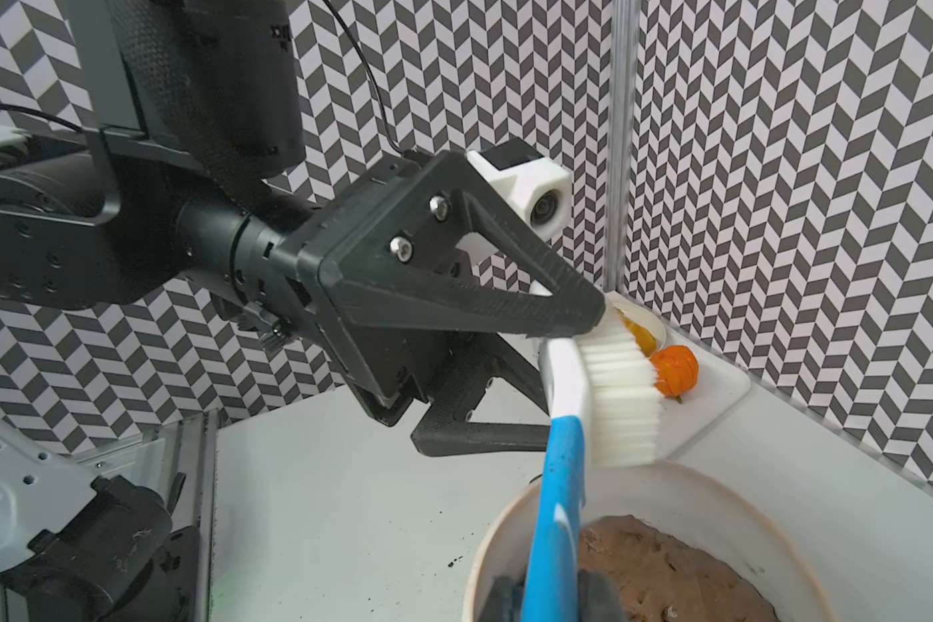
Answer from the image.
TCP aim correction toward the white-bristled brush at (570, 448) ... 0.8 cm right, 0.9 cm up.
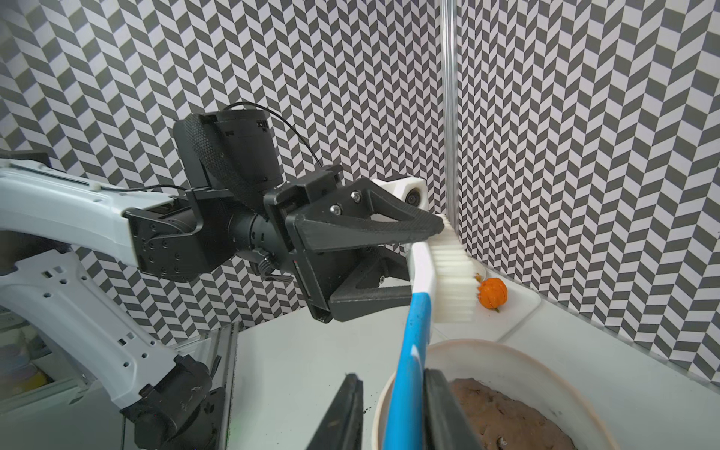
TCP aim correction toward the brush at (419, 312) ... 1.2 cm right, 1.8 cm up.
